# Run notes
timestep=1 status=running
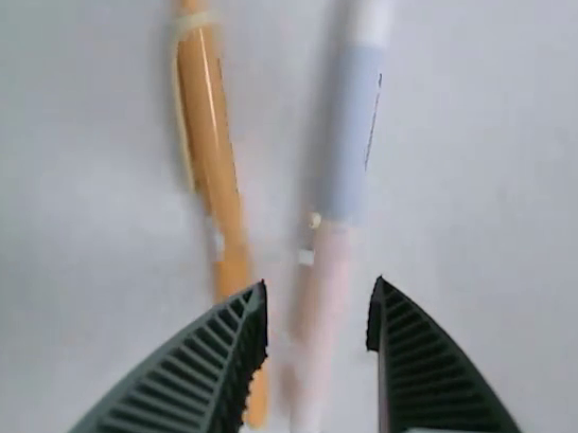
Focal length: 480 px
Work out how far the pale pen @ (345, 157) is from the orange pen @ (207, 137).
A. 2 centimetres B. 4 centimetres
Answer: B.
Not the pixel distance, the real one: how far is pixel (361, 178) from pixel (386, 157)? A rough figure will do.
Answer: 1 centimetre
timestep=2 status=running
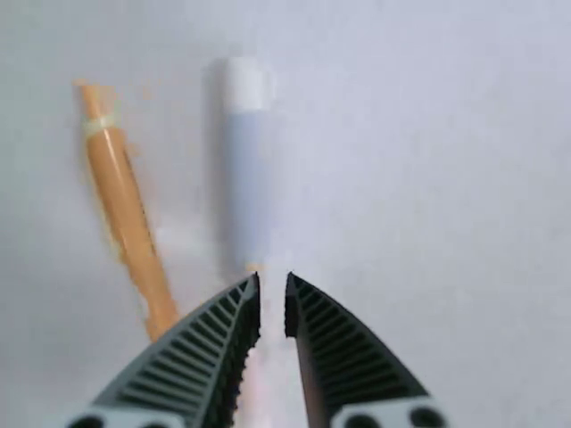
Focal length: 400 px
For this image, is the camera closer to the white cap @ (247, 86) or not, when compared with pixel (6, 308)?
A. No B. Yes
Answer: B.
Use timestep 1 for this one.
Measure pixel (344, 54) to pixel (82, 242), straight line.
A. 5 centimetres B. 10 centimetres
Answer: B.
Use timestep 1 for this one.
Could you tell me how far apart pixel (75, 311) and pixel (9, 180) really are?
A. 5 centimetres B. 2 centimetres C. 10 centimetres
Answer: A.
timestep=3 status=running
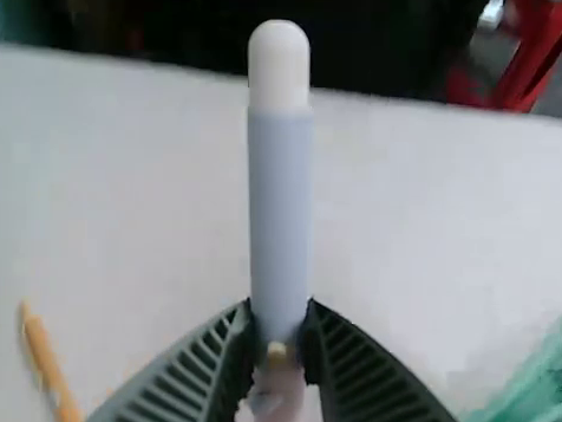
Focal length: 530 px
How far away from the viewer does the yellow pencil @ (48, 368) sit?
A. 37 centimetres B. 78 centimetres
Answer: A.
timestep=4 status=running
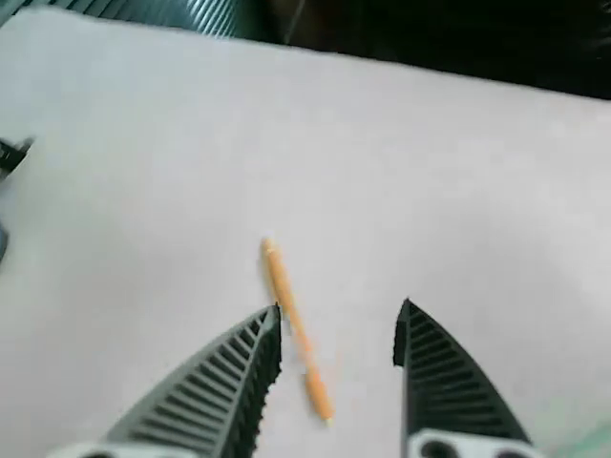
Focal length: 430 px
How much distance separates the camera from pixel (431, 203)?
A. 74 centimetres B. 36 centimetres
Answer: B.
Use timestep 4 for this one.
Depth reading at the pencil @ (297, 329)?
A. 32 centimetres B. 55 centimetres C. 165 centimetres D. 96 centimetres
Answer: A.
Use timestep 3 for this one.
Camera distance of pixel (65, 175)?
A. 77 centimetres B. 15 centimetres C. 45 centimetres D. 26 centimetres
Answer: C.
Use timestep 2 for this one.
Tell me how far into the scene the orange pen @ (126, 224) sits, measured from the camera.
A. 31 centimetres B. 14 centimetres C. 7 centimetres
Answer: B.
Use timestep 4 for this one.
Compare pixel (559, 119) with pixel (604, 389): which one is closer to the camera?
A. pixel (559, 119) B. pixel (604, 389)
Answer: B.
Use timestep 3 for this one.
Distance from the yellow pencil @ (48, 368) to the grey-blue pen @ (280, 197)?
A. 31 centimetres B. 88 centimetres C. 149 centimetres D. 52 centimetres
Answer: A.
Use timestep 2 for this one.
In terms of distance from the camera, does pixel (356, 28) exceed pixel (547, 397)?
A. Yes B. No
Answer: B.
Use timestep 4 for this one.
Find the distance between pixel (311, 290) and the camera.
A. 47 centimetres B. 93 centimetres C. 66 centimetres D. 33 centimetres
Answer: D.
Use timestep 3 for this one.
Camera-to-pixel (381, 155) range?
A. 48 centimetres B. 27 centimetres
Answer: A.
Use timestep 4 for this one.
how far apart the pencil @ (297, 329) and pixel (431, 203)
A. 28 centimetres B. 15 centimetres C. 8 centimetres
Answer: B.
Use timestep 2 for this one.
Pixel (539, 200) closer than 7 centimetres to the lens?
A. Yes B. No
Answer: B.
